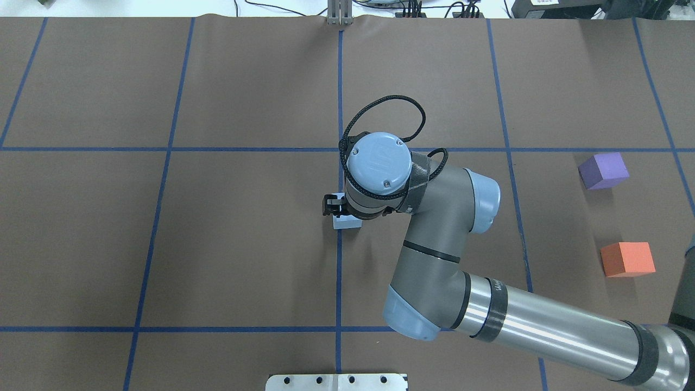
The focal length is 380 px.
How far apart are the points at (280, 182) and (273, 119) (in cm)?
17.1
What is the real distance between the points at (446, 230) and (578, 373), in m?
0.520
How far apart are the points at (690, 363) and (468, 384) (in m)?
0.369
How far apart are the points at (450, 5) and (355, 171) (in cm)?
97.2
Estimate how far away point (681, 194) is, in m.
0.865
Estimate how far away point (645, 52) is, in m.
1.019
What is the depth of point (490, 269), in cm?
80.0
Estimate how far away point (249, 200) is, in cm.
85.5
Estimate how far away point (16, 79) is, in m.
0.946
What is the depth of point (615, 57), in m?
0.998
